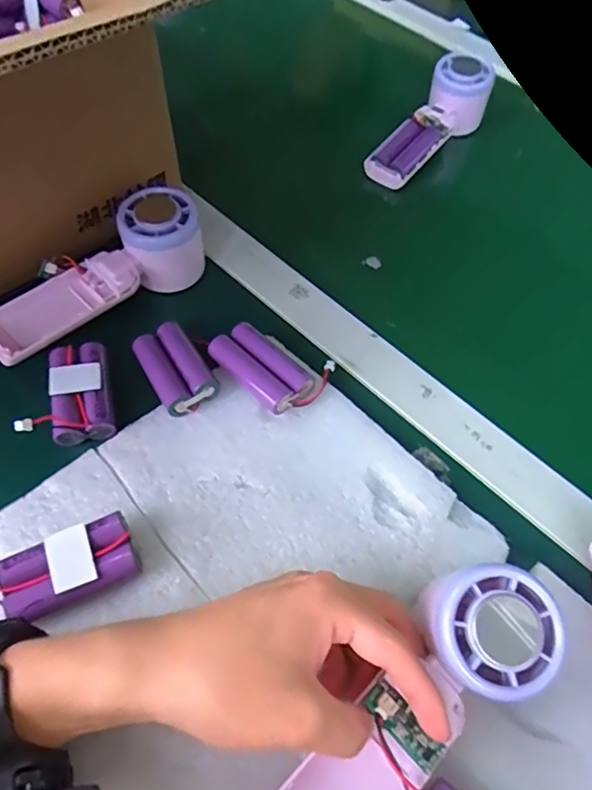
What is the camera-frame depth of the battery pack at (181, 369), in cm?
37.3
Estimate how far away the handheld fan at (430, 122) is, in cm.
55.3
